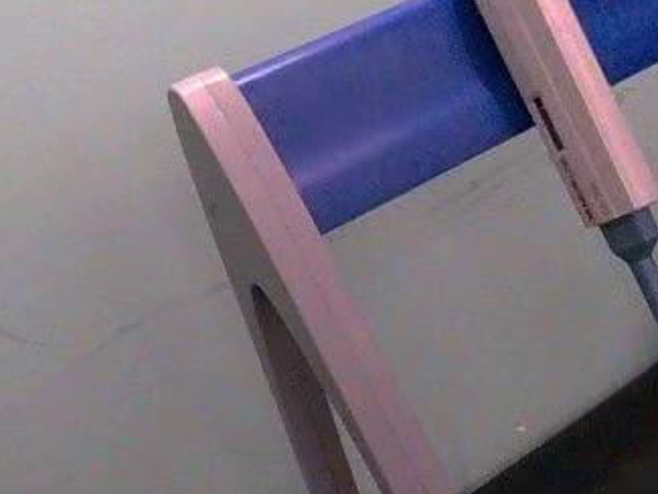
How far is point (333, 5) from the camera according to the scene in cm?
39.4

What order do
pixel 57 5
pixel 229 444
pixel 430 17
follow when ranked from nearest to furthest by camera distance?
pixel 430 17
pixel 57 5
pixel 229 444

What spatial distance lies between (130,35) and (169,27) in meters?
0.02

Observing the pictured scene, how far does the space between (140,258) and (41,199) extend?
53 mm

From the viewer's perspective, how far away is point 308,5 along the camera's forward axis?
39.0 centimetres

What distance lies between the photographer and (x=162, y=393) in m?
0.39

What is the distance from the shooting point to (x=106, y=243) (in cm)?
36.9

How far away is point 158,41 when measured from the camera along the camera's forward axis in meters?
0.36

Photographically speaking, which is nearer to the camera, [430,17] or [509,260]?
[430,17]

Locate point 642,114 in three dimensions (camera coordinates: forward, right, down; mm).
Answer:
(462, 178, -75)

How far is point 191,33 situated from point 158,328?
0.463ft

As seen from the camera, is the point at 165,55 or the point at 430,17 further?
the point at 165,55

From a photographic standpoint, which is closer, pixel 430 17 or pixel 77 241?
pixel 430 17

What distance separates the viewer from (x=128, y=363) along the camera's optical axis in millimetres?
381

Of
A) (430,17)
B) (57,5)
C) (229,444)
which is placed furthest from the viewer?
(229,444)

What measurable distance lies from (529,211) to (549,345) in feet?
0.26

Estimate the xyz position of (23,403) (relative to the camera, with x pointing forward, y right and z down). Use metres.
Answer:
(0.365, -0.143, 0.074)

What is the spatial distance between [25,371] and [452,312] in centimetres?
22.2

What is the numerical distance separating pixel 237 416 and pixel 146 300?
0.08 meters

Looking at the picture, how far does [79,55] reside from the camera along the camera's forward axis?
352 millimetres

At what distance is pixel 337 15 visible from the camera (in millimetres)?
396

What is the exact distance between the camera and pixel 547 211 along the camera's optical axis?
453mm

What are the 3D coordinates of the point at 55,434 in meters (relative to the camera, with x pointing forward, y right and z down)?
(0.373, -0.131, 0.090)
